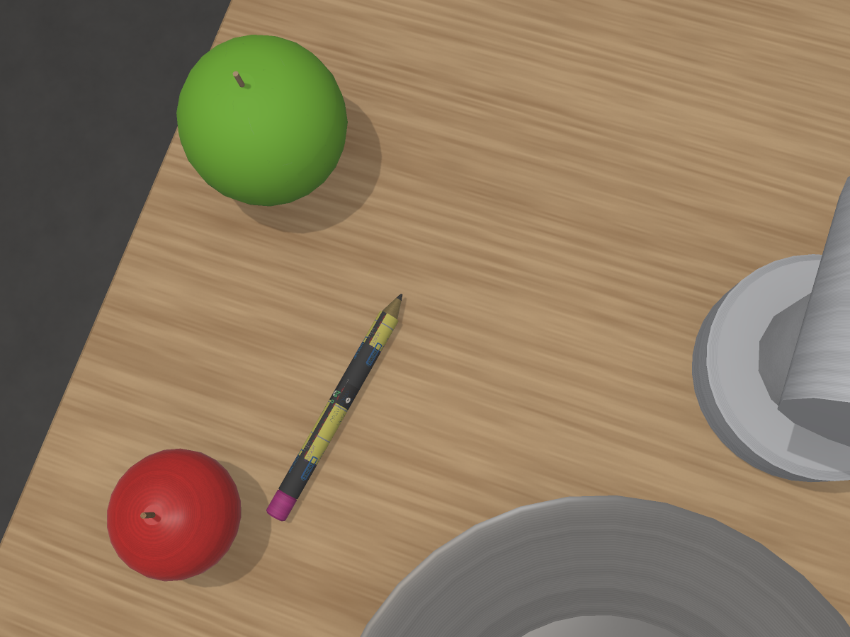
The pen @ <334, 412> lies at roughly forty-one centimetres from the camera.
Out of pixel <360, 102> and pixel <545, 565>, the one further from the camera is pixel <360, 102>.
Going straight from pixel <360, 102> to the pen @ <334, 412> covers seventeen centimetres.
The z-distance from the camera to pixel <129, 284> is forty-four centimetres.
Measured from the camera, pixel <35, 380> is one hundred thirty-eight centimetres away.
